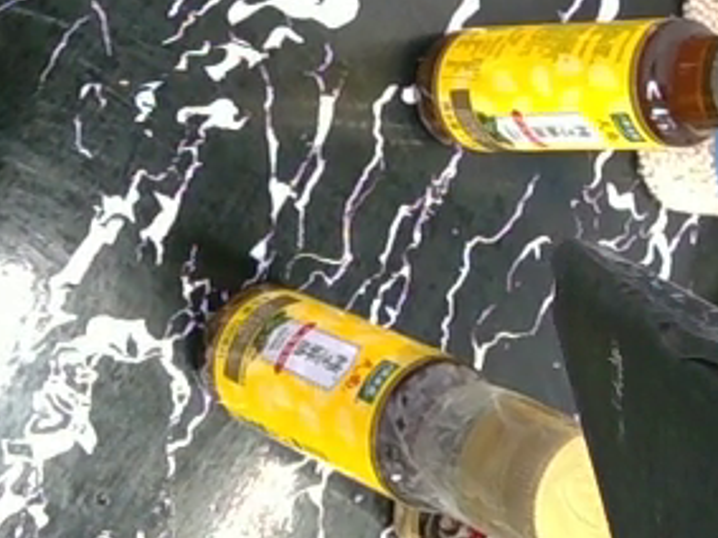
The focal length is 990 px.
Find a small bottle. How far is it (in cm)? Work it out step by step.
Pixel: (625, 85)
Edges: (648, 22), (654, 149)
Apparent size = √((654 − 648)² + (149 − 22)²) = 127 px
Actual size ≈ 3.5 cm
Distance from the camera = focal length × actual size ÷ apparent size = 990 × 3.5 ÷ 127 = 27.3 cm
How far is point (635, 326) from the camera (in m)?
0.119
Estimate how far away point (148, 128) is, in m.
0.312
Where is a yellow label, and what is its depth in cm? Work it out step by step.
Pixel: (528, 85)
Edges: (544, 26), (547, 147)
Apparent size = √((547 − 544)² + (147 − 26)²) = 121 px
Actual size ≈ 3.8 cm
Distance from the camera = focal length × actual size ÷ apparent size = 990 × 3.8 ÷ 121 = 31.1 cm
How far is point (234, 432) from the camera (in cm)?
32.8
